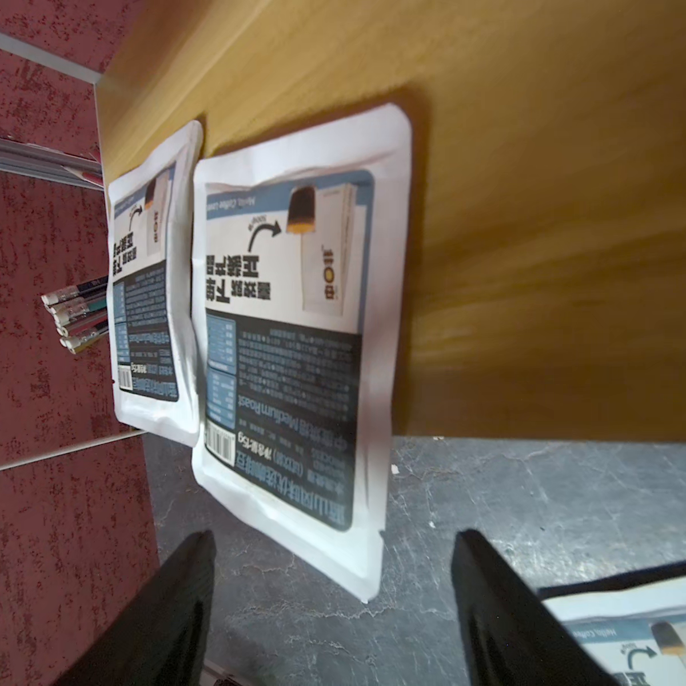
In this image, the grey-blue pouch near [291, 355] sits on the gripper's left.
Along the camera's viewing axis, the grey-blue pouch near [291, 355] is 0.122 metres out.
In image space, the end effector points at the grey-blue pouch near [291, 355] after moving up.
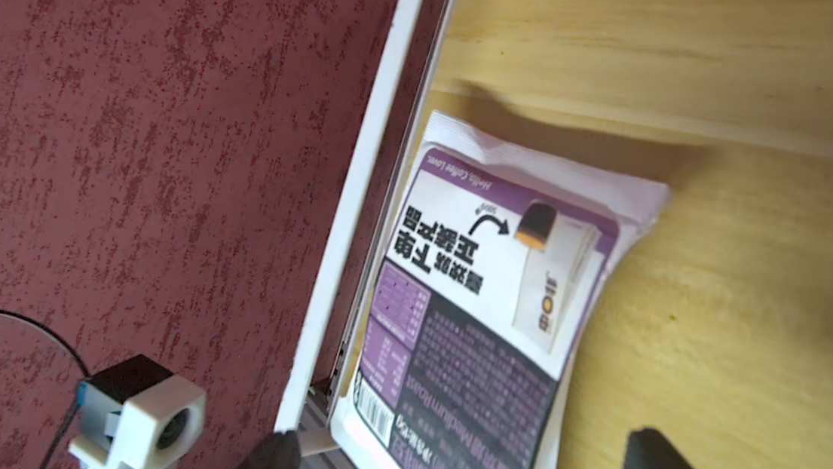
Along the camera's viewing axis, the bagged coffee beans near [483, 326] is 0.150 metres out.
